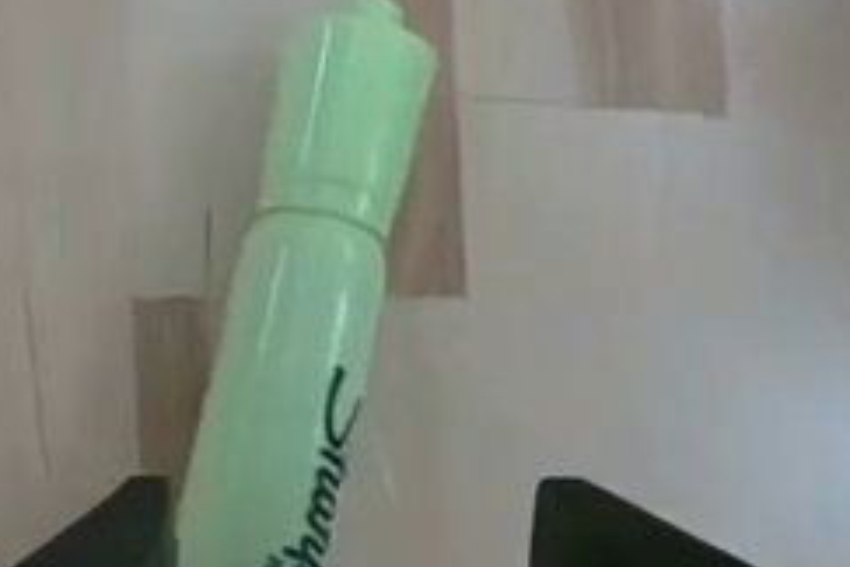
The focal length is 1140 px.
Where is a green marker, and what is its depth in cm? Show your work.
Pixel: (260, 502)
Opposite edges: (191, 463), (341, 495)
Size in the image = √((341 - 191)² + (495 - 463)²) = 153 px
Physical size ≈ 1.7 cm
Distance from the camera = focal length · physical size / size in the image = 1140 · 1.7 / 153 = 12.7 cm
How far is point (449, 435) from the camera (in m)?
0.142
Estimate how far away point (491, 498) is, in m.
0.143
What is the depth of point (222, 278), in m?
0.136
